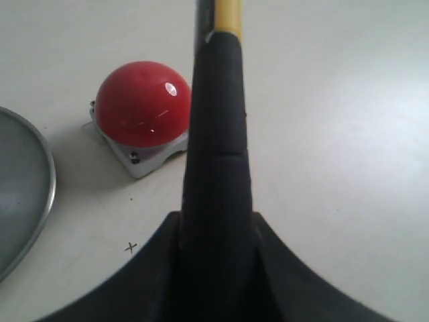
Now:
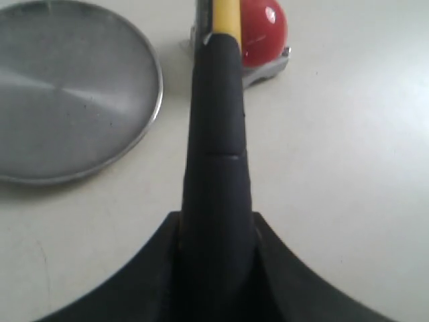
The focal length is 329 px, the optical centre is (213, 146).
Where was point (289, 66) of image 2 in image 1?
hidden
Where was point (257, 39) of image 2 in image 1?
[160, 114]
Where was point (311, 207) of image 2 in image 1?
hidden
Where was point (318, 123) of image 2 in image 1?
hidden
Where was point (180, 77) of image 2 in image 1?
[83, 165]
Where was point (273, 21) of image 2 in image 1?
[174, 94]
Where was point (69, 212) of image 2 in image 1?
out of view
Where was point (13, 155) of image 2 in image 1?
out of view
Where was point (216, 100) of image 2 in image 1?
moved
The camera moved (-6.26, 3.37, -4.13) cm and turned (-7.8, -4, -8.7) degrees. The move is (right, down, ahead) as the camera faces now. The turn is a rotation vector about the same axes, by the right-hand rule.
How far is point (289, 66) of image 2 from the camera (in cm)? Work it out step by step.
Match in image 1: hidden, so can't triangulate
Depth ≈ 39.2 cm
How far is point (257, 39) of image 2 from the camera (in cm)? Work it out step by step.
Match in image 1: (160, 114)
Lens distortion: small
Without the rotation = (160, 114) rotated by (7.8, 4, 8.7) degrees = (191, 62)
Shift in x = 191 - 257 = -66 px
Pixels from centre = 191 - 213 = -22 px
Depth = (focal length · move right - pixels from centre · move ahead) / shift = (329 · (-6.26) - (-22) · (-4.13)) / (-66) = (-2059.54 - 90.86) / (-66) = -2150.4 / (-66) = 32.6 cm
